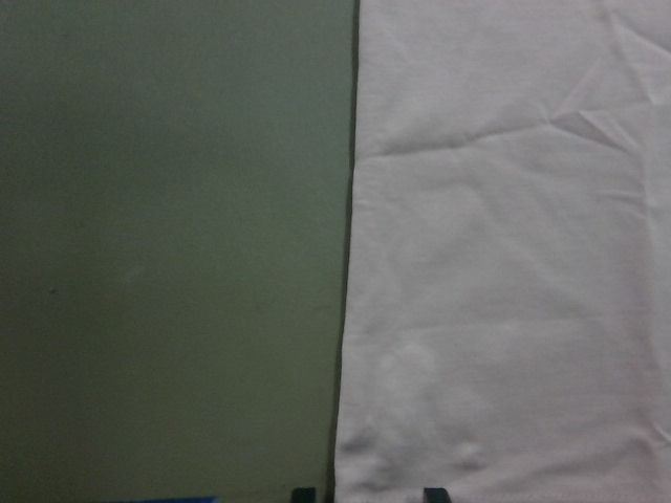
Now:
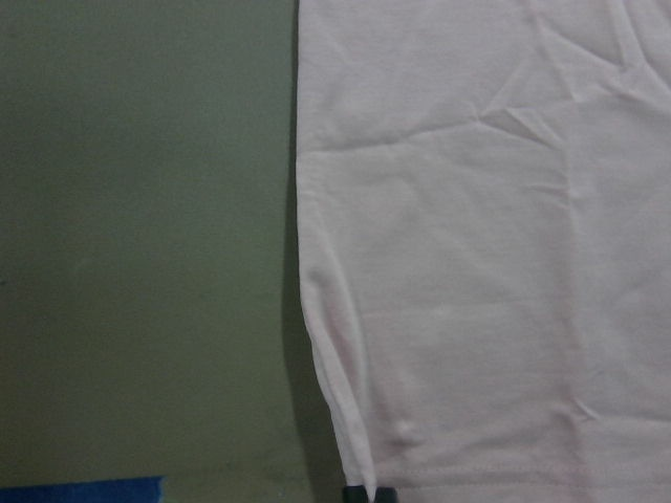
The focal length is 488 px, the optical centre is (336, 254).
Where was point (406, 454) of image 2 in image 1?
[469, 478]
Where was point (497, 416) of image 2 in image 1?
[568, 440]
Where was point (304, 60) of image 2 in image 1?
[364, 60]
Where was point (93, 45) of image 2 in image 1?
[147, 45]
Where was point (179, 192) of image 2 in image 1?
[234, 198]
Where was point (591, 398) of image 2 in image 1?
[670, 423]
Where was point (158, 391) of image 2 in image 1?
[211, 406]
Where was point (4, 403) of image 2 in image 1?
[54, 416]
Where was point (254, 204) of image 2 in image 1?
[311, 211]
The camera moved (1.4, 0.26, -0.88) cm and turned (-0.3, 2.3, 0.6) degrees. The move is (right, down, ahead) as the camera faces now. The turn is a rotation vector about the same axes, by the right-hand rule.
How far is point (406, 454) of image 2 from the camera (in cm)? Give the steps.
Same point in image 1: (469, 478)
Lens distortion: small
Corrected for the turn = (469, 478) rotated by (0.3, -2.3, -0.6) degrees = (450, 471)
Parallax in x = 450 - 406 = 44 px
Pixels from centre = 450 - 336 = 114 px
Depth = (focal length · move right - pixels from centre · move ahead) / parallax = (488 · 1.4 - 114 · (-0.88)) / 44 = (683.2 - (-100.32)) / 44 = 783.52 / 44 = 17.8 cm
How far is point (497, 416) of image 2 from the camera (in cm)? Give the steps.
Same point in image 1: (568, 440)
Lens distortion: small
Corrected for the turn = (568, 440) rotated by (0.3, -2.3, -0.6) degrees = (546, 431)
Parallax in x = 546 - 497 = 49 px
Pixels from centre = 546 - 336 = 210 px
Depth = (focal length · move right - pixels from centre · move ahead) / parallax = (488 · 1.4 - 210 · (-0.88)) / 49 = (683.2 - (-184.8)) / 49 = 868 / 49 = 17.7 cm
